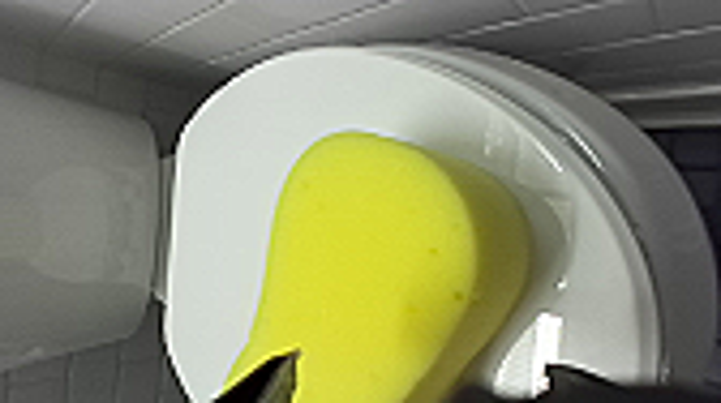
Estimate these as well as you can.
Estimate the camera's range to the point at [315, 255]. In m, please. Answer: 0.183 m
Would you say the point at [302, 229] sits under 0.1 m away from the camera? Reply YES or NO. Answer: NO
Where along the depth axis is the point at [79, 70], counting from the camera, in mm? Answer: 574 mm
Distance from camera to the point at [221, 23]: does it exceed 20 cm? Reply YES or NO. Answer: YES
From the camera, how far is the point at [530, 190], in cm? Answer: 17.7 cm
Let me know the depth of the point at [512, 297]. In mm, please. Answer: 167 mm
